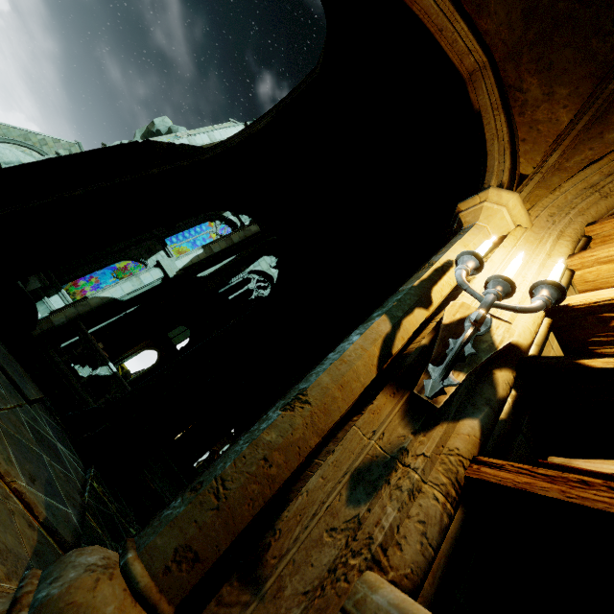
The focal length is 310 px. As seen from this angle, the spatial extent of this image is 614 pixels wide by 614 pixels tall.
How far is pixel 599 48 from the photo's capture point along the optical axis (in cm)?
304

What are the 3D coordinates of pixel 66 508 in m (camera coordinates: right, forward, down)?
(-1.57, 2.01, 1.32)

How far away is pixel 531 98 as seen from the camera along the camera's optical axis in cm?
315

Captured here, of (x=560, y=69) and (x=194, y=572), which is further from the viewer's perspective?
(x=560, y=69)

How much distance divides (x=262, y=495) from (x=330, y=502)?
213mm

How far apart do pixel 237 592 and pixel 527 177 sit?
3575mm

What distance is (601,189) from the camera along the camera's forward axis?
2.43m

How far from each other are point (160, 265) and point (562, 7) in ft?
45.4

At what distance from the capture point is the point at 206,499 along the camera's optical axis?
90cm

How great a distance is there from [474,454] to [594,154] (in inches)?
125

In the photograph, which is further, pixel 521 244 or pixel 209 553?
pixel 521 244

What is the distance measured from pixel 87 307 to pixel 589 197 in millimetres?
14376

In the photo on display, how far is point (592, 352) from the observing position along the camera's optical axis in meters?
1.56

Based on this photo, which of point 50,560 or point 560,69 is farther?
point 560,69

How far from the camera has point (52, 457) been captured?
8.63ft

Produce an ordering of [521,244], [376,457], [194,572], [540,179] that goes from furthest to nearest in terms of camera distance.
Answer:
[540,179] > [521,244] > [376,457] > [194,572]

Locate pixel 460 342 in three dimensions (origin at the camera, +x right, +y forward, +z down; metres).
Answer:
(0.58, 1.15, 0.14)

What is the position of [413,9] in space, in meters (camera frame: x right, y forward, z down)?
(0.96, 2.78, -2.70)

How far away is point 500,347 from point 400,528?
0.83 m

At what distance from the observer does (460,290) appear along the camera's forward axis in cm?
176

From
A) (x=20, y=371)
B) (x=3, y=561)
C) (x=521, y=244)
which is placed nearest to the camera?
(x=3, y=561)

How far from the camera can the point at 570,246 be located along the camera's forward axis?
2.06m

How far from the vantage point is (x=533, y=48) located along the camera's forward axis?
318 centimetres
